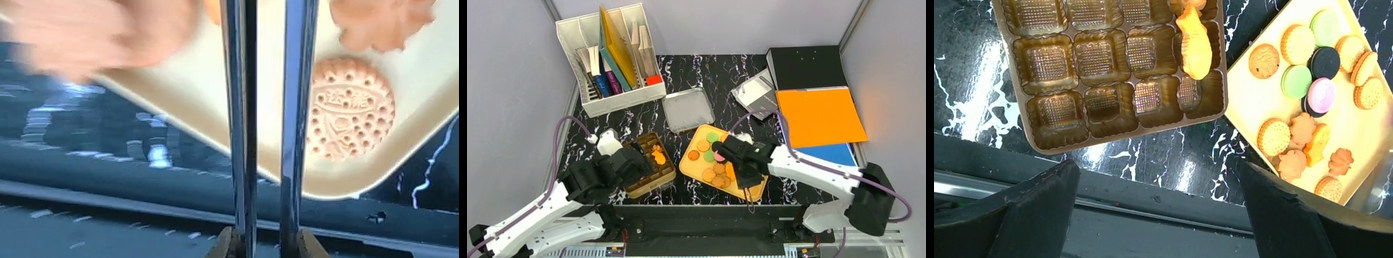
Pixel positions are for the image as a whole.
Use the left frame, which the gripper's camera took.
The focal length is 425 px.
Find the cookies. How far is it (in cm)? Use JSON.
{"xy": [352, 109], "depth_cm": 19.0}
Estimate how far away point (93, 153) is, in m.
0.214
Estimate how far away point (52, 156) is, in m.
0.227
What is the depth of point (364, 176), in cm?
21.6
